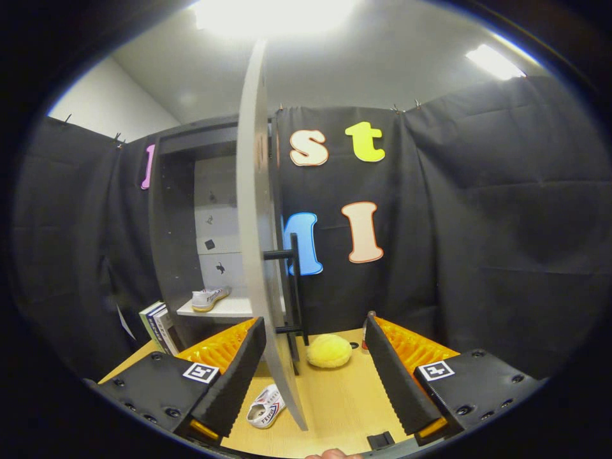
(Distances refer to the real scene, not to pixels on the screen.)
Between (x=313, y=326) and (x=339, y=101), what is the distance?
1.278m

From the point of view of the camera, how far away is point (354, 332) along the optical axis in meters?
0.823

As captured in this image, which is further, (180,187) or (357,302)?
(357,302)

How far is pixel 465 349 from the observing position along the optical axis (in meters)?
0.529

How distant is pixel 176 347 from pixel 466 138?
4.713 feet

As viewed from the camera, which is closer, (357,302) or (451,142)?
(451,142)

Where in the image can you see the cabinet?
(185, 224)

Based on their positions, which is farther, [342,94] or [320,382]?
[342,94]

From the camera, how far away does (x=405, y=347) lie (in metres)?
0.088

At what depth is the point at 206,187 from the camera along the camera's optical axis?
2.513 ft

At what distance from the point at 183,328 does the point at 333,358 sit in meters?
0.512

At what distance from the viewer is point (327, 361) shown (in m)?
0.573

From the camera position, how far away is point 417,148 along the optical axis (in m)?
0.808

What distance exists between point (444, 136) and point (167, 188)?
1.040 m

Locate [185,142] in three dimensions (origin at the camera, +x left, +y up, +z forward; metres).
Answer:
(0.370, 0.305, 0.506)

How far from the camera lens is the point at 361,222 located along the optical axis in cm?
84.4

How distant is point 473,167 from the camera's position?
21.35 inches

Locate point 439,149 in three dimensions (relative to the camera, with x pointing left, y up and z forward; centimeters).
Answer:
(-54.4, 39.0, 67.7)

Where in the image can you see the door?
(255, 255)
